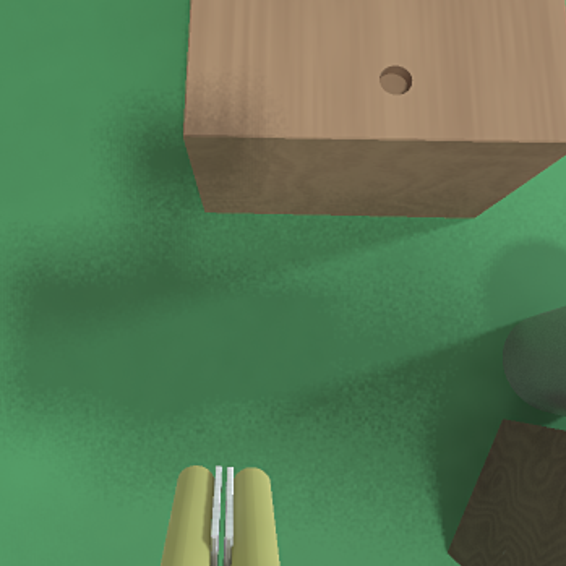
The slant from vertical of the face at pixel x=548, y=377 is 3°.
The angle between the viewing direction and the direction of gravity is 10°.
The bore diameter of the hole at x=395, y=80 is 0.4 inches.
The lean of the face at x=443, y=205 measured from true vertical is 0°.
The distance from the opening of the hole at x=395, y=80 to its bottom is 0.2 inches.
